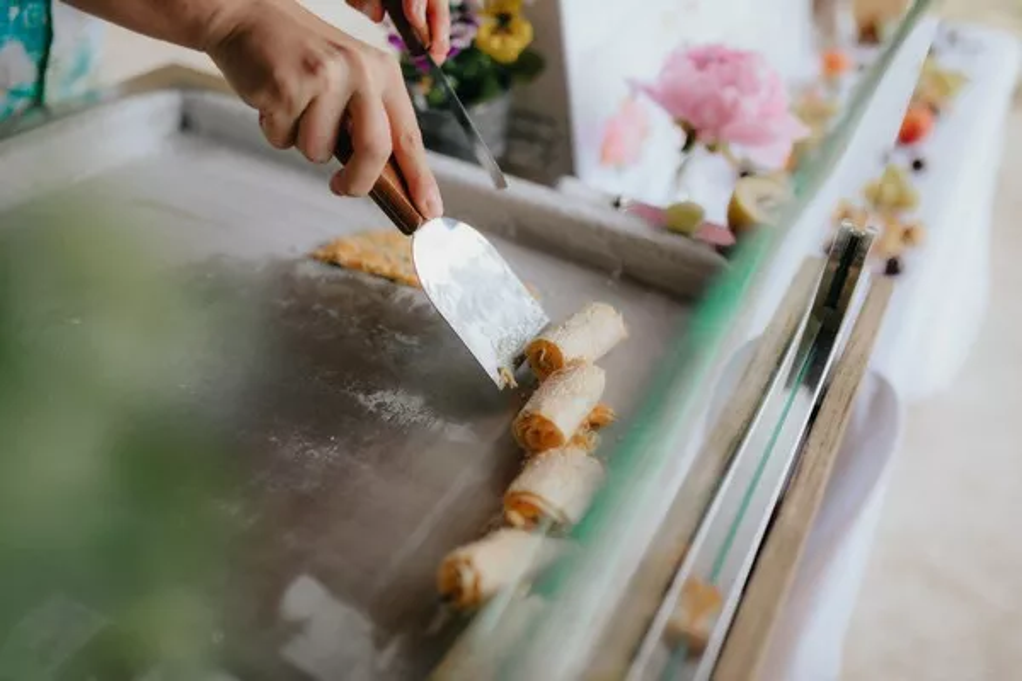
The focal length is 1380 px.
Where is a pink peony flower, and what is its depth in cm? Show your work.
Position in the image: (728, 101)
Edge pixels: (663, 67), (799, 138)
Size in pixels = √((799 - 663)² + (138 - 67)²) = 153 px
True size ≈ 12.2 cm
Distance = focal length × true size / size in pixels = 1380 × 12.2 / 153 = 110.0 cm
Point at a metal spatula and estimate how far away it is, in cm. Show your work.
Position in the image: (462, 278)
Edge pixels: (344, 135), (522, 354)
Size in pixels = √((522 - 344)² + (354 - 135)²) = 282 px
True size ≈ 17.5 cm
Distance = focal length × true size / size in pixels = 1380 × 17.5 / 282 = 85.6 cm
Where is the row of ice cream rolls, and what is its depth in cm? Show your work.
Position in the image: (547, 460)
Edge pixels: (476, 606), (605, 303)
Size in pixels = √((605 - 476)² + (606 - 303)²) = 329 px
True size ≈ 18.0 cm
Distance = focal length × true size / size in pixels = 1380 × 18.0 / 329 = 75.5 cm
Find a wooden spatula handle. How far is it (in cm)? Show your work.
Position in the image: (389, 191)
Edge pixels: (341, 131), (418, 227)
Size in pixels = √((418 - 341)² + (227 - 131)²) = 123 px
True size ≈ 7.1 cm
Distance = focal length × true size / size in pixels = 1380 × 7.1 / 123 = 79.7 cm
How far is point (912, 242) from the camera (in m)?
1.191
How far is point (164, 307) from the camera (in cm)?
90.2
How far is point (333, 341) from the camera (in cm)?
89.1
